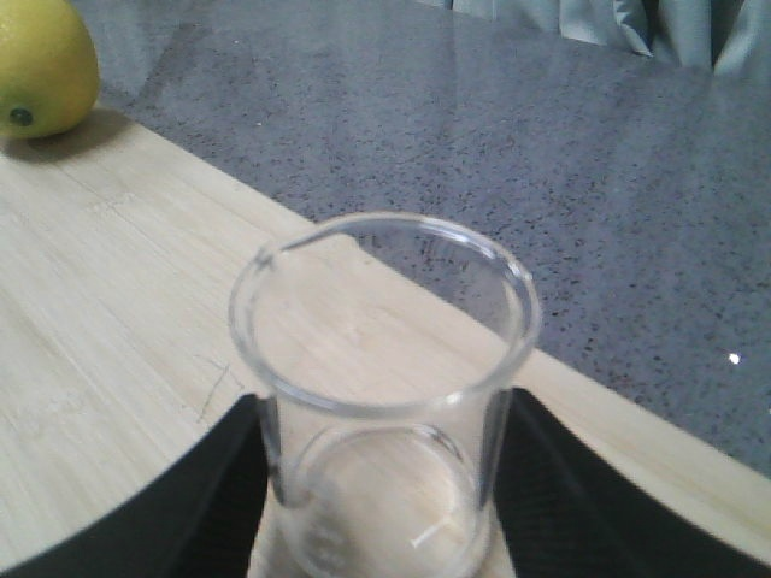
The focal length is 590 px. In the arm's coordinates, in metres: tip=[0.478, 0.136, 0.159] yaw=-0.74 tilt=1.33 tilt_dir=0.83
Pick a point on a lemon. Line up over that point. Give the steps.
Lemon: at (49, 69)
Going straight down, the gripper lands at: (394, 477)
Gap right in the picture ≈ -0.144 m
Gap up in the picture ≈ 0.188 m
Picture right, in the arm's axes = (cos(yaw), sin(yaw)) = (cos(-0.74), sin(-0.74)) = (0.738, -0.674)
Picture up, in the arm's axes = (-sin(yaw), cos(yaw)) = (0.674, 0.738)
Move = gap right × picture right + gap up × picture up = -0.144 × (0.738, -0.674) + 0.188 × (0.674, 0.738) = (0.020, 0.236) m
Target = tip + move = (0.478, 0.136) + (0.020, 0.236) = (0.498, 0.372) m
Distance to move = √(0.020² + 0.236²) = 0.237 m
Already lined up (within 0.02 m)? 0.237 ≥ 0.02, so no
